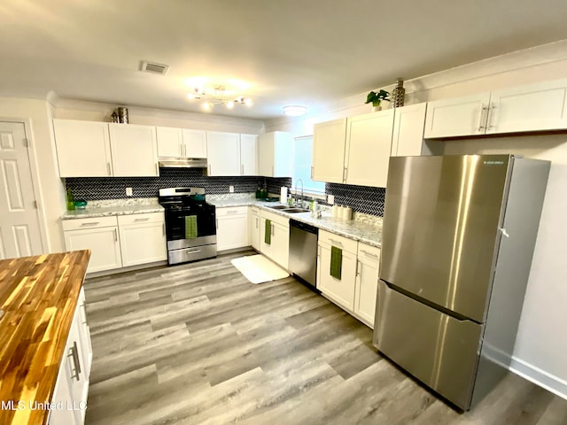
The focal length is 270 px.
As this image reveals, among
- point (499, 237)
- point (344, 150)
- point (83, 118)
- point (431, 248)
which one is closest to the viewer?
point (499, 237)

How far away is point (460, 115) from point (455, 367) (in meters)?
1.82

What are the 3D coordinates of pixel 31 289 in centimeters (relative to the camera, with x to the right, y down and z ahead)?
(-145, 45, 154)

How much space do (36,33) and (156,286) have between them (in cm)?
278

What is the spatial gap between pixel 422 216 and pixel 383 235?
384mm

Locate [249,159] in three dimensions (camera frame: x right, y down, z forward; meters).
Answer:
(-0.63, -0.97, 4.95)

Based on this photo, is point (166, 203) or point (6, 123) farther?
point (166, 203)

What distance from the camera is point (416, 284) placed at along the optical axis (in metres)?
1.98

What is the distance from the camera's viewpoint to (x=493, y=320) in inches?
69.4

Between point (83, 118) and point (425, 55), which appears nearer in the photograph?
point (425, 55)

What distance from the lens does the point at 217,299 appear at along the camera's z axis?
3.19 meters

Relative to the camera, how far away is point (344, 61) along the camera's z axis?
2.21 metres

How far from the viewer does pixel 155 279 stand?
372 cm

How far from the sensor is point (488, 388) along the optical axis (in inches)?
76.2

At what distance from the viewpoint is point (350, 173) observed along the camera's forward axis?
306 cm

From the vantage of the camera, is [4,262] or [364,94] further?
[364,94]

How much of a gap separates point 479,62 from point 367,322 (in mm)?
2502

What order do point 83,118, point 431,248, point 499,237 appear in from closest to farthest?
point 499,237 < point 431,248 < point 83,118

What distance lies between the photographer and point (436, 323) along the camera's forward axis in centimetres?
188

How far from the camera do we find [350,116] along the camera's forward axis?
325cm

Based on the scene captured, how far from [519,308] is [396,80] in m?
2.25

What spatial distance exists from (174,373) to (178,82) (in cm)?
273

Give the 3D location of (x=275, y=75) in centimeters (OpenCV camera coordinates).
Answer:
(-8, -131, 256)
